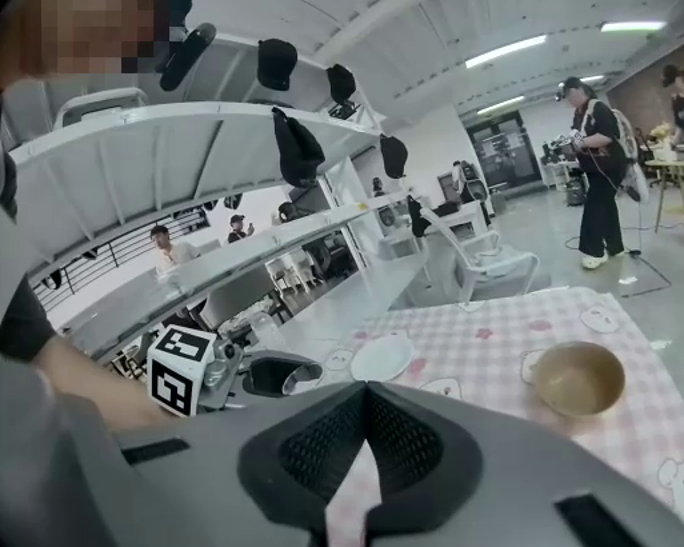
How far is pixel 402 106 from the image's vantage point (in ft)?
10.18

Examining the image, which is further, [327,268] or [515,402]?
[327,268]

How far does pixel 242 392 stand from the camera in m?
0.19

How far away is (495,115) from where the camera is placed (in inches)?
127.47

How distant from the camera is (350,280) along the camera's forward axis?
4.742 feet

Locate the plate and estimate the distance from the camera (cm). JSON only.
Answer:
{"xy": [382, 356], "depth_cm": 43.9}

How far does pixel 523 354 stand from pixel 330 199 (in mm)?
1618

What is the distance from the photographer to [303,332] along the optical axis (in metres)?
0.86

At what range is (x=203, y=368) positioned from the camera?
0.18 m

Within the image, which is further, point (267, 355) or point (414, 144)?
point (414, 144)

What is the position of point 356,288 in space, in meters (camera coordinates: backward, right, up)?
(-1.189, 0.086, -0.091)

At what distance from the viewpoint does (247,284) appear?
3.663 feet

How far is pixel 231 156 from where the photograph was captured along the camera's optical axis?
741mm

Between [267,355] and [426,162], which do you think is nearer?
[267,355]

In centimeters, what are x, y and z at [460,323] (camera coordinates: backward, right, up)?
(-39.8, 26.8, -11.3)

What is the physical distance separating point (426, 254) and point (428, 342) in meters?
0.98

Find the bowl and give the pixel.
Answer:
(578, 379)

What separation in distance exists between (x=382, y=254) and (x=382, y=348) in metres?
1.26

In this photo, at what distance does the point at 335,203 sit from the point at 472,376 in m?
1.56
